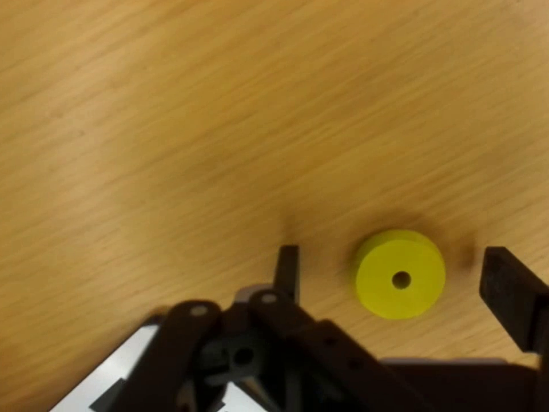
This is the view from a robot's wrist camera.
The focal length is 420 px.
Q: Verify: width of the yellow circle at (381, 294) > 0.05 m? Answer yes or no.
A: No.
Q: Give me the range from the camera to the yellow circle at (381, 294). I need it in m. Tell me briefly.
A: 0.159 m.
